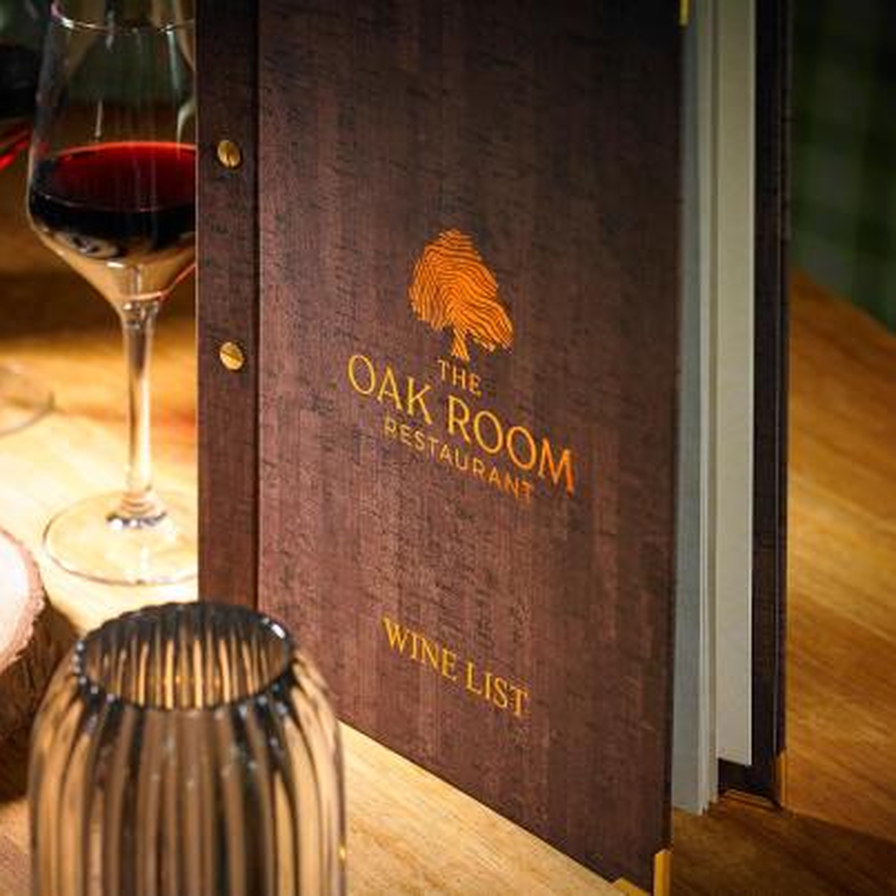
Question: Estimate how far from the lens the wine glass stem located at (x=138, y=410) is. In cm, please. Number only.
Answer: 128

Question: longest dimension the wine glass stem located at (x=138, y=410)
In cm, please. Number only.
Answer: 8

